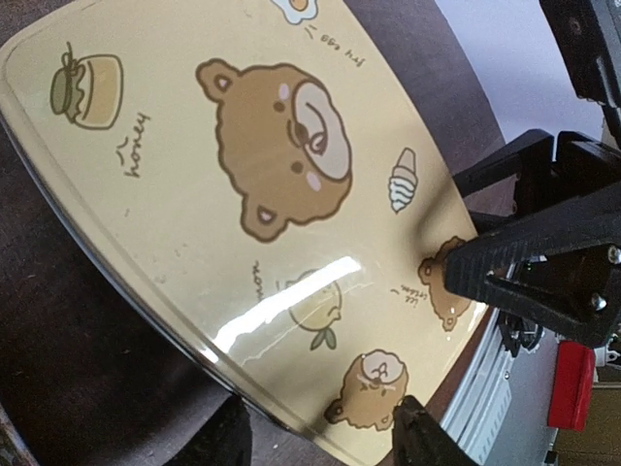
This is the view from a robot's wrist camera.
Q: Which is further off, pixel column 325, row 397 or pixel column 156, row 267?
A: Pixel column 325, row 397.
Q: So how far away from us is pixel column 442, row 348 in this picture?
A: 133 mm.
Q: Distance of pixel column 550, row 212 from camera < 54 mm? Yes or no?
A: No.
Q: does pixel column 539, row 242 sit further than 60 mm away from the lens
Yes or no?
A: Yes.
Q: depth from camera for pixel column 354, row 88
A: 106 mm.
